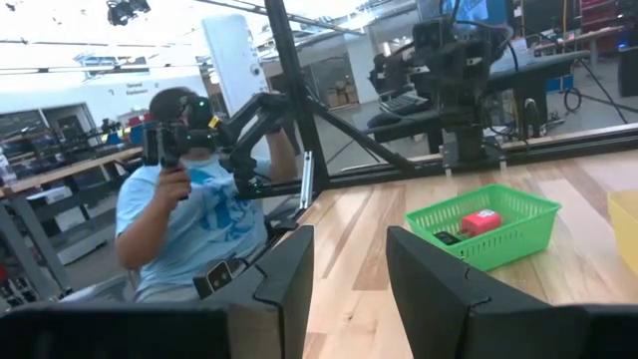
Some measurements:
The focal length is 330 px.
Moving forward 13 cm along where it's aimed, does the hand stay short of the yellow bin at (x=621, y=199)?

Yes.

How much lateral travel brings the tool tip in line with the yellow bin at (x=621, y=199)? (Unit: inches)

12.3 in right, approximately.

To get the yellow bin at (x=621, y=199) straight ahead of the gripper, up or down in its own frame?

The gripper should go down.

